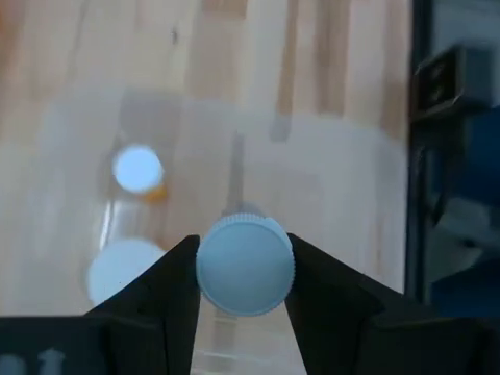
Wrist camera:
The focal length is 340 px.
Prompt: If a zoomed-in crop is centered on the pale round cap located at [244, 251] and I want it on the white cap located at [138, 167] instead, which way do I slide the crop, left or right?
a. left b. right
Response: a.

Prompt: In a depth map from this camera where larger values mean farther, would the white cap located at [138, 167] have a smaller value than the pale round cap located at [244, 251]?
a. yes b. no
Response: b.

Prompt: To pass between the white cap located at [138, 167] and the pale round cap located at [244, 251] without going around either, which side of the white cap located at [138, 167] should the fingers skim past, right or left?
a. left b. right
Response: b.

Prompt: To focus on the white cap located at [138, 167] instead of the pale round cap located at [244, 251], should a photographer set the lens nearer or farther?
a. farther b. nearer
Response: a.

